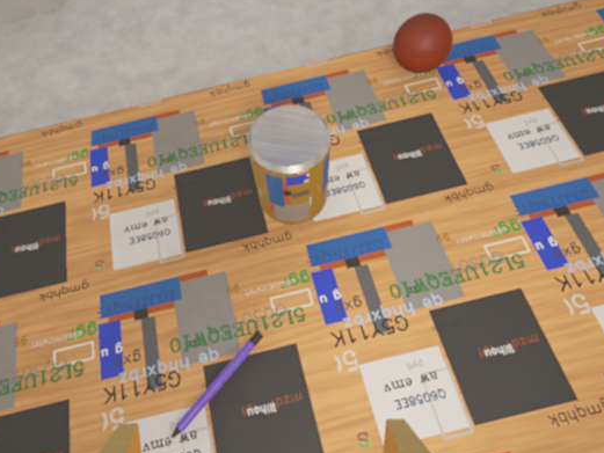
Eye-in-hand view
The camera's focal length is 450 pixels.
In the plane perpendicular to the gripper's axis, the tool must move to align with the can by 27 millimetres to the right and 37 millimetres up.
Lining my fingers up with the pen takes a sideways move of 39 millimetres to the left.
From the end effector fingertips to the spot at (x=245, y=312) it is 302 millimetres.
